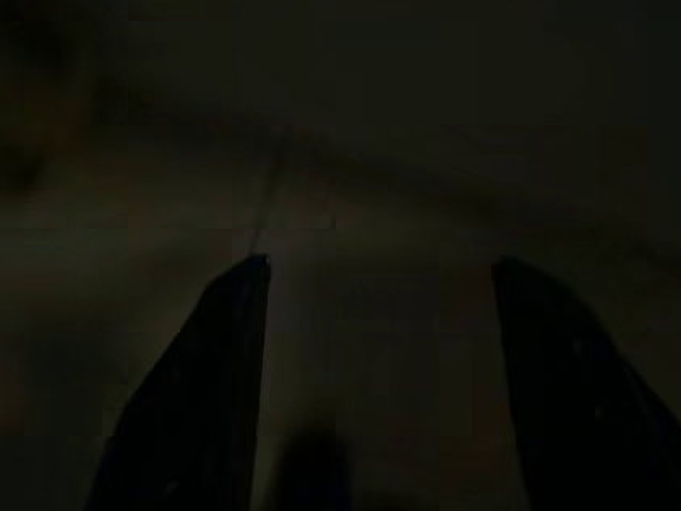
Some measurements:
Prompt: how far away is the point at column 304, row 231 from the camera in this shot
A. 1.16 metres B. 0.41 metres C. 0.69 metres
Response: C

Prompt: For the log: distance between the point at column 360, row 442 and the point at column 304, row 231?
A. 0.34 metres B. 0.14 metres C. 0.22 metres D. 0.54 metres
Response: C

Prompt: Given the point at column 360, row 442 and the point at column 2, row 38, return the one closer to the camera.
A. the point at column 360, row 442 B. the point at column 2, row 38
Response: B

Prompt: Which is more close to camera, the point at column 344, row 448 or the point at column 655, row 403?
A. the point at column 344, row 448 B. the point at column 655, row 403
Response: B

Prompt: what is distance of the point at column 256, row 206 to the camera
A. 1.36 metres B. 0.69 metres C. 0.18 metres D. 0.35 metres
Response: B

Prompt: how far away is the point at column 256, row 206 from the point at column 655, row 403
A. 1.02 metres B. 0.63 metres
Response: B

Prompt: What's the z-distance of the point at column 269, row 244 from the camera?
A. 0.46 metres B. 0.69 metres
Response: B

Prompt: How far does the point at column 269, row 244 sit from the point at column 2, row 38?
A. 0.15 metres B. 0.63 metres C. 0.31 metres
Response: C

